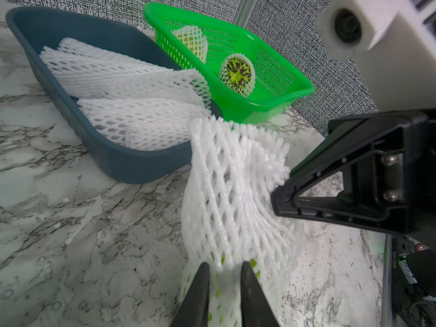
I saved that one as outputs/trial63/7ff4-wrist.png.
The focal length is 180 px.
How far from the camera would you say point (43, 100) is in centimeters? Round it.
23 centimetres
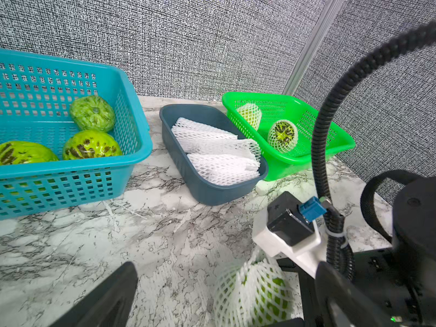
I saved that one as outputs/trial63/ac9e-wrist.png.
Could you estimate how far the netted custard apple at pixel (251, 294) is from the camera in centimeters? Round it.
18 centimetres
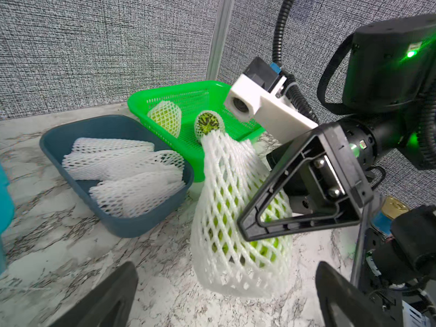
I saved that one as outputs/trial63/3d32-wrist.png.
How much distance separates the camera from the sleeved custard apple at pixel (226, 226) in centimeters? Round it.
12 centimetres
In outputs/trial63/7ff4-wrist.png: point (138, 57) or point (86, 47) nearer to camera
point (86, 47)
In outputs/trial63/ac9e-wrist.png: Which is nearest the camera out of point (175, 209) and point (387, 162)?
point (175, 209)
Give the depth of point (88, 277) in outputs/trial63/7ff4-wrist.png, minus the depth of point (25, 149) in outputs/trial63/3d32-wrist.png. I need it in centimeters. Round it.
-21 centimetres
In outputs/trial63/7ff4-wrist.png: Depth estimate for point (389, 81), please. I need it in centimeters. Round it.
11 centimetres
